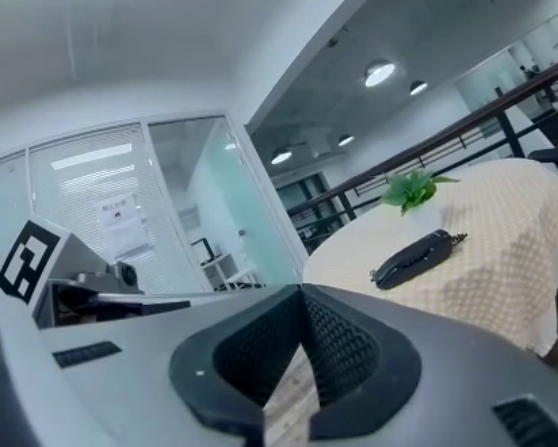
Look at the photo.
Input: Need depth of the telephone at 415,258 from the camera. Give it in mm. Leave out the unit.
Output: 377
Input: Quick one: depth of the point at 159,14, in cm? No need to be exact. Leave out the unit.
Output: 140
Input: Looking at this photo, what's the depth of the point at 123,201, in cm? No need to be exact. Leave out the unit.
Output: 149
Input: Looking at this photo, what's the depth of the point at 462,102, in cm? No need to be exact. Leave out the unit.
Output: 372
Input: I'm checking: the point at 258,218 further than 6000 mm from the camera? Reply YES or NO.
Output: NO
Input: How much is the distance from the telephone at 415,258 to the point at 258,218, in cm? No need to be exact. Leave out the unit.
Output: 215
